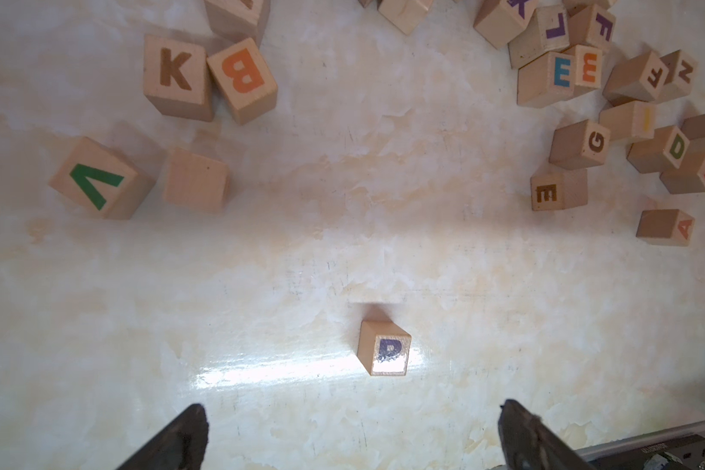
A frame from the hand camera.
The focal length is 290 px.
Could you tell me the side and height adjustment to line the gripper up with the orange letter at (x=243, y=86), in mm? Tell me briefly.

Move the gripper 60 millimeters to the left and 93 millimeters up.

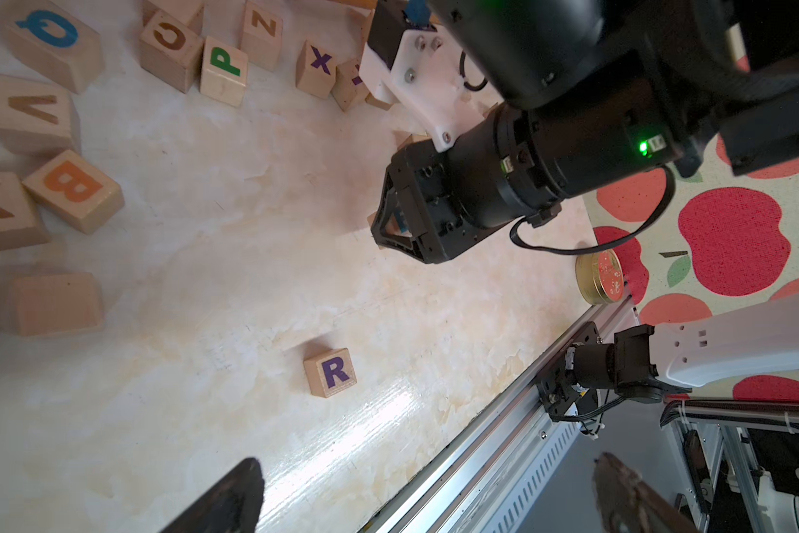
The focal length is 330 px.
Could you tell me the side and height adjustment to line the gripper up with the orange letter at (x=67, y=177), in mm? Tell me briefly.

Move the gripper 203 millimeters to the left and 56 millimeters up.

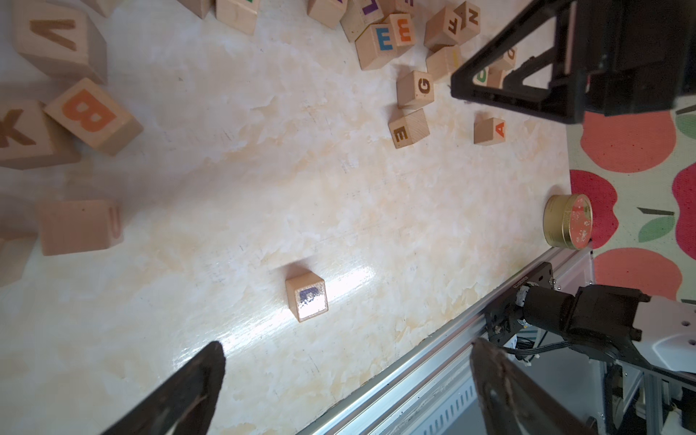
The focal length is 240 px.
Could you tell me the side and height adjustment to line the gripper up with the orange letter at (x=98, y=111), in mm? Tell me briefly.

Move the gripper 150 millimeters to the left and 73 millimeters up.

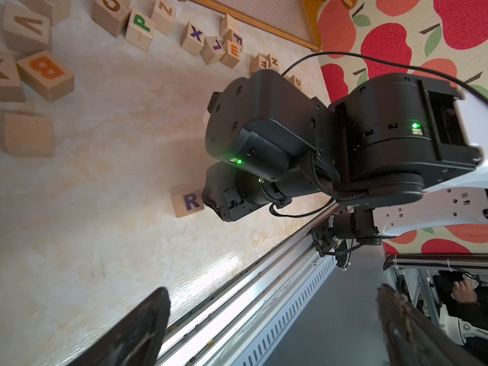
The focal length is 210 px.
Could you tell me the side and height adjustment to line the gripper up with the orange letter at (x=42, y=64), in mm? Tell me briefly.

Move the gripper 225 millimeters to the left and 92 millimeters up.

